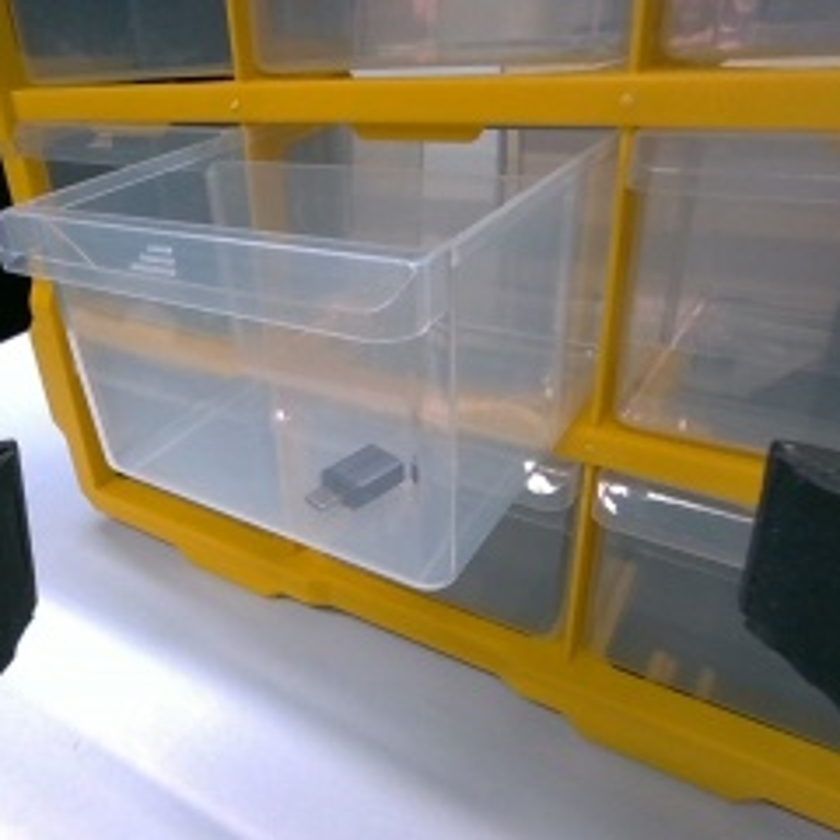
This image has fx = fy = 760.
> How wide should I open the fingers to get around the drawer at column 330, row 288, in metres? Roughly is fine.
0.14 m
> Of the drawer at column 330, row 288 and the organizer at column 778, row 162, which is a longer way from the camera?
the organizer
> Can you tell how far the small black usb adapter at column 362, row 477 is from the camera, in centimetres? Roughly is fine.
17 cm
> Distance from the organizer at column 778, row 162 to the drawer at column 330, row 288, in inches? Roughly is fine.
4 in
